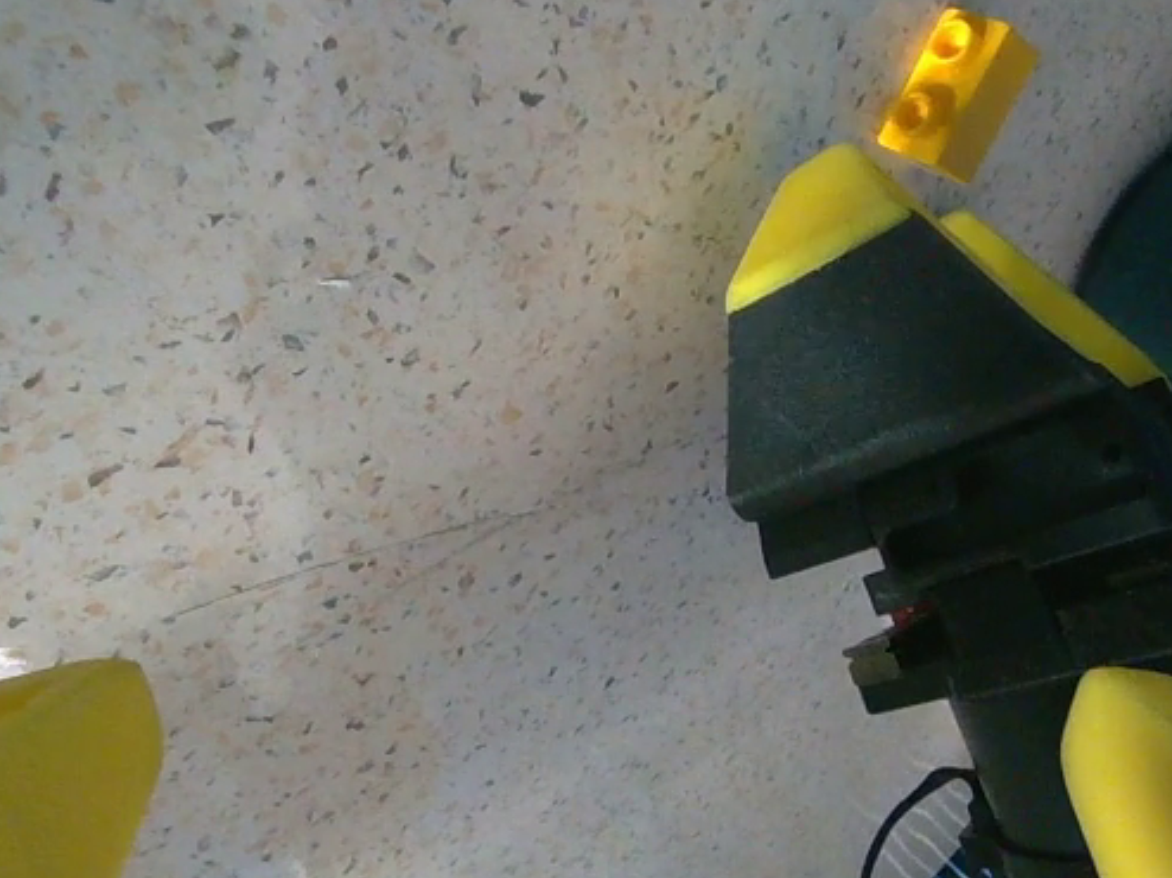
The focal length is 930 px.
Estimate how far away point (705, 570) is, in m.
0.253
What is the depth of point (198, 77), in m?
0.110
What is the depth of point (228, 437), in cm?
13.7
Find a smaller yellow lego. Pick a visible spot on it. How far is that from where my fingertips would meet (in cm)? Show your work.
Where the fingertips would meet: at (607, 710), depth ≈ 9.3 cm
Smaller yellow lego: at (971, 70), depth ≈ 19.4 cm
Ahead = object depth − fingertip depth = 19.4 − 9.3 = 10.1 cm
Right of the fingertips ≈ 7.8 cm
Down from the fingertips ≈ -9.8 cm
Distance = √(ahead² + right² + down²) = √(10.1² + 7.8² + (-9.8)²) = 16.1 cm
